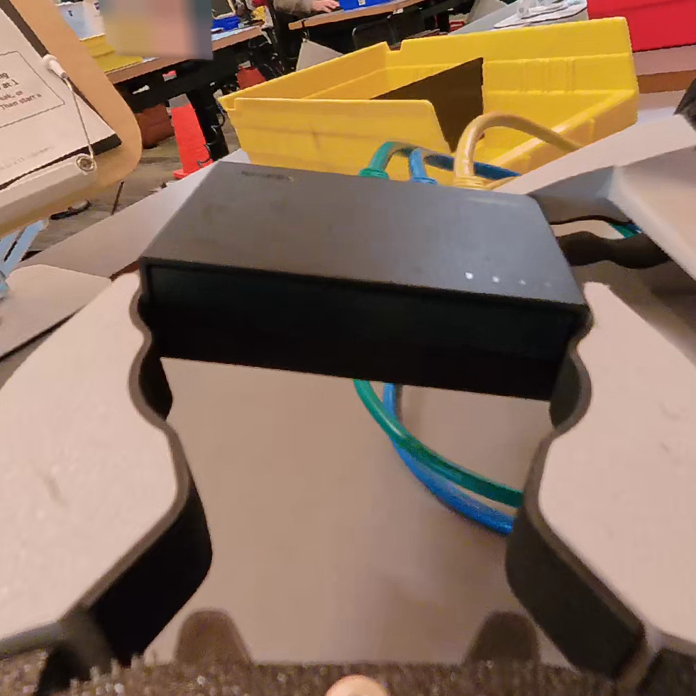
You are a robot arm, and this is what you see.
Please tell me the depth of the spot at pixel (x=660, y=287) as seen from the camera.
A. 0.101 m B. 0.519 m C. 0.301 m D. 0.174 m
D

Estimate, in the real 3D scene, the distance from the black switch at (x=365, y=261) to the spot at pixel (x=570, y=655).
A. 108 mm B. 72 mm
B

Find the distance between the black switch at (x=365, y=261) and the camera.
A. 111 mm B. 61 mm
A

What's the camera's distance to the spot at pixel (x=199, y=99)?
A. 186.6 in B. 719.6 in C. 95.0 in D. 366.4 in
C

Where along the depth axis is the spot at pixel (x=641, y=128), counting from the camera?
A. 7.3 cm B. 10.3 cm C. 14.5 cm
C

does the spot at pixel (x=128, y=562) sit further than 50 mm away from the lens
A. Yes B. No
A

